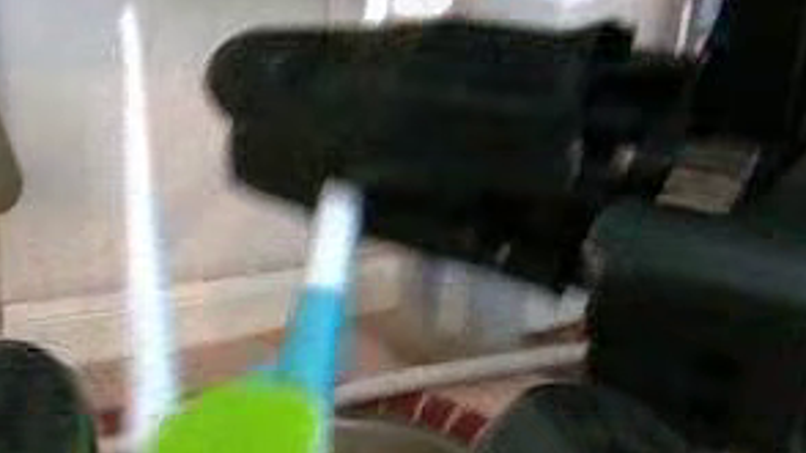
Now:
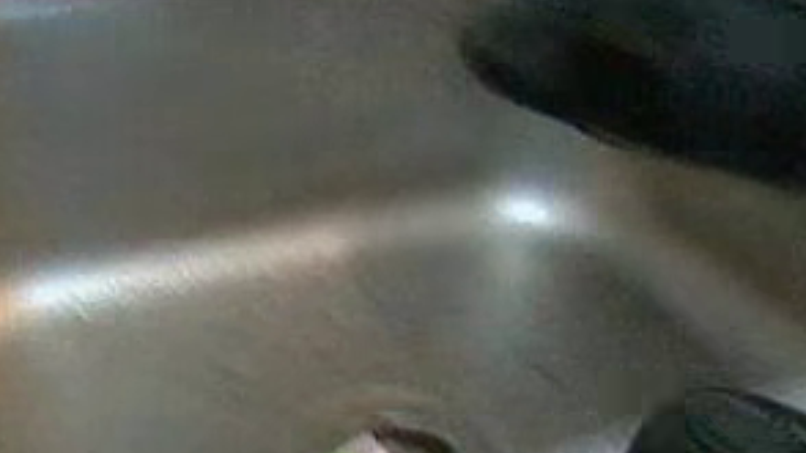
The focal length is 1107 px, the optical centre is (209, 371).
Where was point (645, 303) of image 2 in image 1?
out of view
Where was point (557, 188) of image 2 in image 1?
out of view
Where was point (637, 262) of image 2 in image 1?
out of view
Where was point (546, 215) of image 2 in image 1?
out of view
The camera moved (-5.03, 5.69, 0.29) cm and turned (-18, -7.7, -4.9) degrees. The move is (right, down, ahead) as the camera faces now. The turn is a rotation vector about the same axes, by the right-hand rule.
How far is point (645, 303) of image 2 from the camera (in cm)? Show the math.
Match in image 1: out of view, so can't triangulate
Estimated depth ≈ 52.5 cm
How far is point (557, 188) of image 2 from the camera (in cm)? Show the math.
Match in image 1: out of view, so can't triangulate
Estimated depth ≈ 55.7 cm
